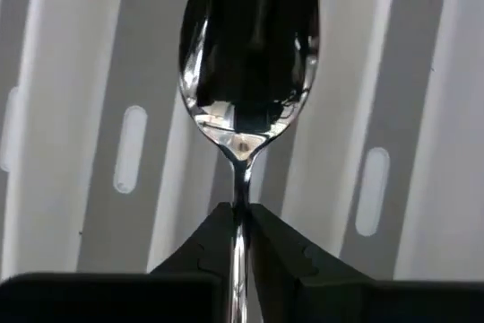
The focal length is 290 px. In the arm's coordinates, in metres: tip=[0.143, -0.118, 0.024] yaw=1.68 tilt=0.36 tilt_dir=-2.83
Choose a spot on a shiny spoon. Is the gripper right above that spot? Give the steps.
Shiny spoon: at (247, 63)
Spot straight below the gripper: (238, 203)
Gap right in the picture ≈ 0.003 m
Gap up in the picture ≈ 0.053 m
Picture right, in the arm's axes = (cos(yaw), sin(yaw)) = (cos(1.68), sin(1.68)) = (-0.109, 0.994)
Picture up, in the arm's axes = (-sin(yaw), cos(yaw)) = (-0.994, -0.109)
Move = gap right × picture right + gap up × picture up = 0.003 × (-0.109, 0.994) + 0.053 × (-0.994, -0.109) = (-0.053, -0.003) m
Target = tip + move = (0.143, -0.118) + (-0.053, -0.003) = (0.090, -0.121) m
Distance to move = √((-0.053)² + (-0.003)²) = 0.053 m
Lined up (within 0.02 m)? 0.053 ≥ 0.02, so no
